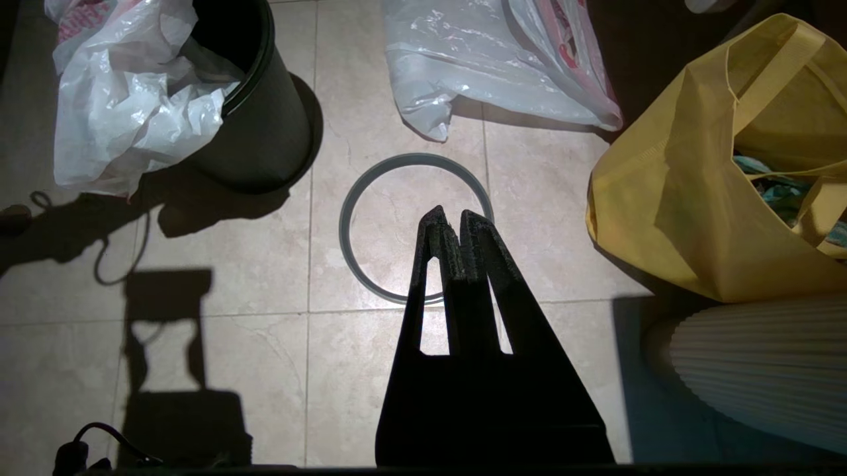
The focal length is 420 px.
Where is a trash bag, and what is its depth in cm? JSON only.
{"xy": [507, 53], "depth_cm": 69.2}
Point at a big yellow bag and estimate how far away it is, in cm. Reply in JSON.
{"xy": [680, 219], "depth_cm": 52.8}
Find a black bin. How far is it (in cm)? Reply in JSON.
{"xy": [254, 157], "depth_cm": 59.4}
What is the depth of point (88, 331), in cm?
67.2
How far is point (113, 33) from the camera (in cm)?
40.3
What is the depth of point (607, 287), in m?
0.657
